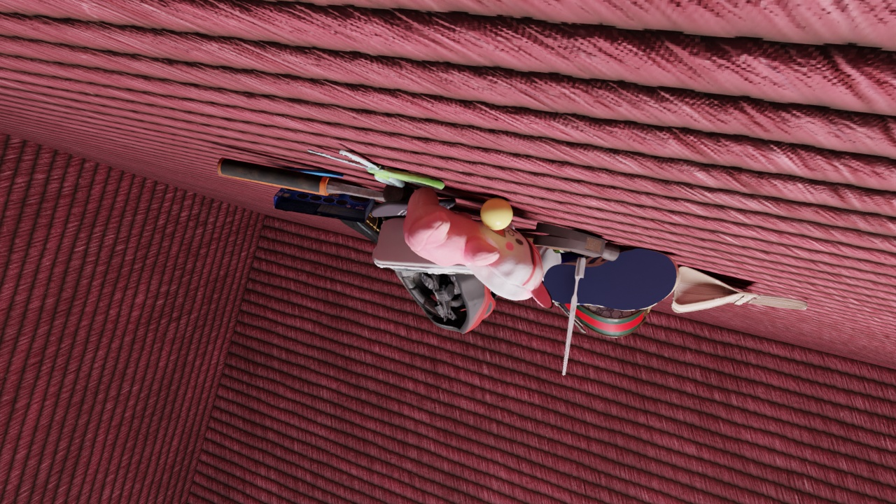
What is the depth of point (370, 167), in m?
0.782
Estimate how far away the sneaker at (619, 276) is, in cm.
100.1
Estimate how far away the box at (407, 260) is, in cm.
96.9
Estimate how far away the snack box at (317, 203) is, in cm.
105.1
